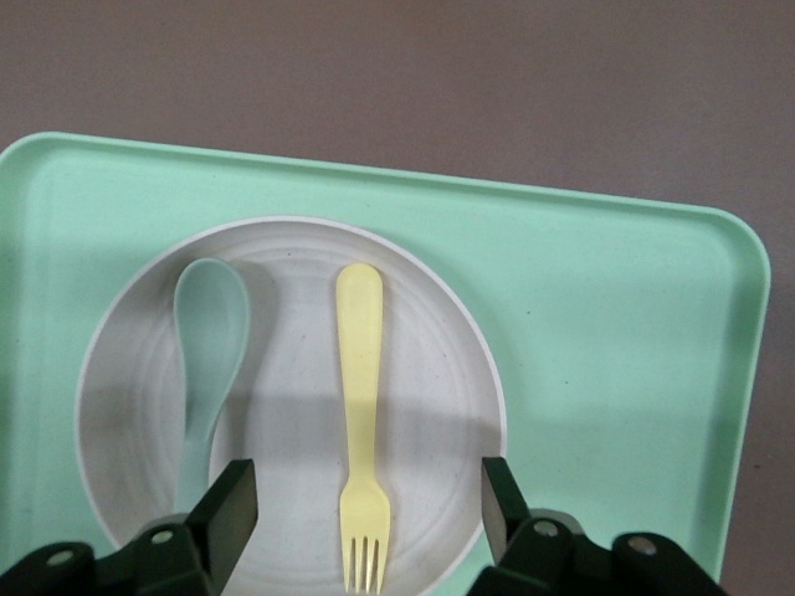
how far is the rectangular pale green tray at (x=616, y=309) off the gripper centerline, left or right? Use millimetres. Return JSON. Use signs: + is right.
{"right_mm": 119}

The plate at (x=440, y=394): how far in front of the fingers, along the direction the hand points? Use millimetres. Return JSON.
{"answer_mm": 78}

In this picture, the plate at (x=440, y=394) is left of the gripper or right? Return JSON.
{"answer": "right"}

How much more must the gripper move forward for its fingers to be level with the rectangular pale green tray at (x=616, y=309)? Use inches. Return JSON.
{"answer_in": 3.1}

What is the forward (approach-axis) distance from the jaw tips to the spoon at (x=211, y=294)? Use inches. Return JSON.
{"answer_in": 2.6}

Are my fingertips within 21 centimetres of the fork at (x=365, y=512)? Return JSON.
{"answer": true}

